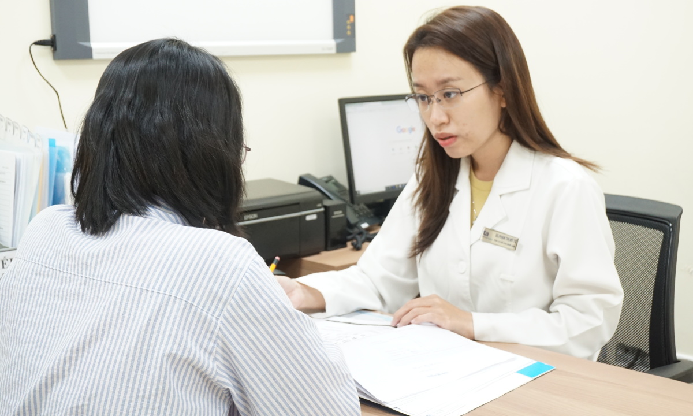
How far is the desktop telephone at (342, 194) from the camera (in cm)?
250.8
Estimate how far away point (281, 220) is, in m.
2.137
